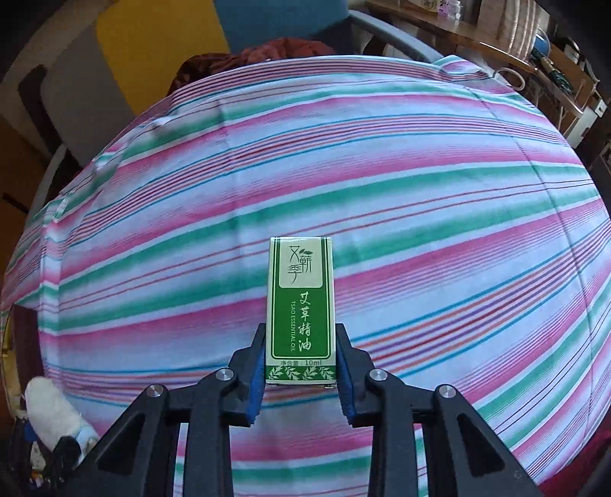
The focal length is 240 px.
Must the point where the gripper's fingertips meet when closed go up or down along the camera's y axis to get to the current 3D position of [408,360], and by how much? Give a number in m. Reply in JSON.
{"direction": "down", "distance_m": 0.021}

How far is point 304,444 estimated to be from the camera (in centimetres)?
11.5

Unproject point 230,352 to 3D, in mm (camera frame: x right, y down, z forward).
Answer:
(-45, 55, 140)

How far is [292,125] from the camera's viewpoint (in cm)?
19.2

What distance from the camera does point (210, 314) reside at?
149 millimetres

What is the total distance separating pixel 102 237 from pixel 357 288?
25.6 centimetres

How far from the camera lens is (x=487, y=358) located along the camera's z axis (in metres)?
0.113

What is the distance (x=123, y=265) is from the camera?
171 millimetres

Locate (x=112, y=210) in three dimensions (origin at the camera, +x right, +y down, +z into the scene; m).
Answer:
(-0.209, -0.063, 0.195)

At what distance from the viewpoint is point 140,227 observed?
181 mm

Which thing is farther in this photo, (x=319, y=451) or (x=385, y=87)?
(x=385, y=87)

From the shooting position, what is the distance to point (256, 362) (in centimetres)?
8.4

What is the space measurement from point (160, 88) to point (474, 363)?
0.917m

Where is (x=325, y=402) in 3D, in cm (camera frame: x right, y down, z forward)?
(1.5, 8.1, 12.3)

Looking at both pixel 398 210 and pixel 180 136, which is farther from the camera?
pixel 180 136

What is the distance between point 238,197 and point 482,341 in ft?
0.691

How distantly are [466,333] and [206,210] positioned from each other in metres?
0.213

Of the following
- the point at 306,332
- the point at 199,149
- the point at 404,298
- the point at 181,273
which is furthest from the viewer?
the point at 199,149

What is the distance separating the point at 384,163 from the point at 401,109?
9.0 cm

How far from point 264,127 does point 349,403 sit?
0.739 ft

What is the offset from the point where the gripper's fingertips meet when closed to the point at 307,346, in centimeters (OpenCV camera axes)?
(0.2, -0.3, -3.5)

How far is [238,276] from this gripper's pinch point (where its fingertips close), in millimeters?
58

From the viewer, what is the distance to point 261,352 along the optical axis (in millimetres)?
91

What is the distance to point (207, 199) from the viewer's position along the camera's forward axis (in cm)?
17.8

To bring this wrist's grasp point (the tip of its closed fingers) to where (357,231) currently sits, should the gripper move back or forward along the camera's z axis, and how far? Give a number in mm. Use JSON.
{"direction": "forward", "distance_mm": 25}

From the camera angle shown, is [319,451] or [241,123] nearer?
[319,451]

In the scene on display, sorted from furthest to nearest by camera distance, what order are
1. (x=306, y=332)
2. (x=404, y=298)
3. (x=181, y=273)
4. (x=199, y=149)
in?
(x=199, y=149) → (x=181, y=273) → (x=404, y=298) → (x=306, y=332)
